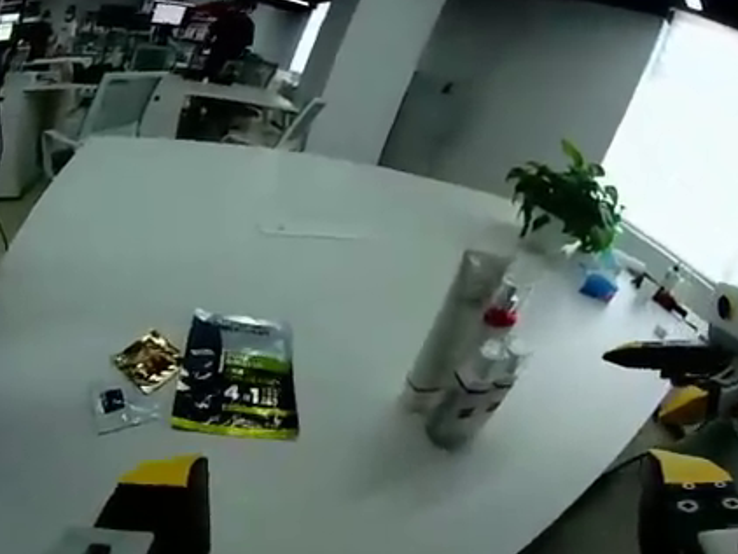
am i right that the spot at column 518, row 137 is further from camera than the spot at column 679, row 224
Yes.
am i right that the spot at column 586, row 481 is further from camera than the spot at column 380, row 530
Yes.
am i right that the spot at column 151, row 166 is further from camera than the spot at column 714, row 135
No.
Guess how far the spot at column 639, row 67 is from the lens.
Approx. 1.86 m.
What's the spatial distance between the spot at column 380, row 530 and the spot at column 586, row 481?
Approx. 0.26 m.
